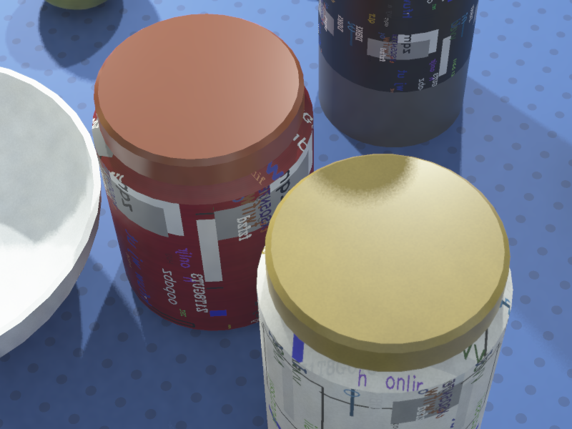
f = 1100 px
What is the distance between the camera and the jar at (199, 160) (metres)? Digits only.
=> 0.399
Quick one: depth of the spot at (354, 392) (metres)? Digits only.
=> 0.332
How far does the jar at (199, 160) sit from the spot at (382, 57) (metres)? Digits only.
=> 0.140
